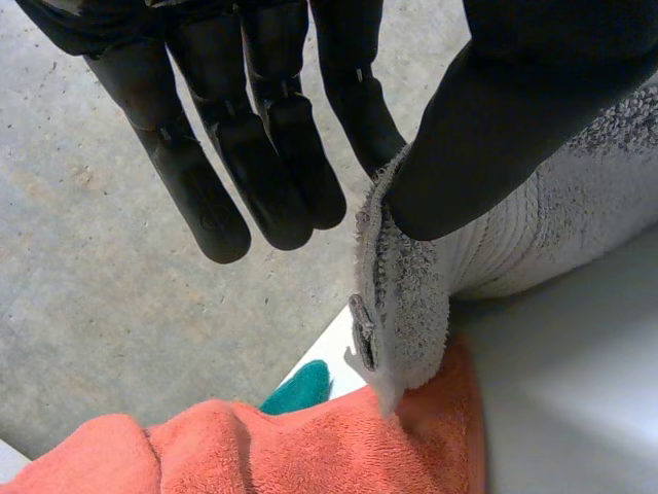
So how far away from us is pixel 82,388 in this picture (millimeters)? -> 556 mm
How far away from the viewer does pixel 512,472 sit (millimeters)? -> 196 mm
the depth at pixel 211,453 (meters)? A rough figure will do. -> 0.23 m
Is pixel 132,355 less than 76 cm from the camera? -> yes
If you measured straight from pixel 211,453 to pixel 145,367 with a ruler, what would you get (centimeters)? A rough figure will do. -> 40 cm
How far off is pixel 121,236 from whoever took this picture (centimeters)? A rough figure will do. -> 57 cm
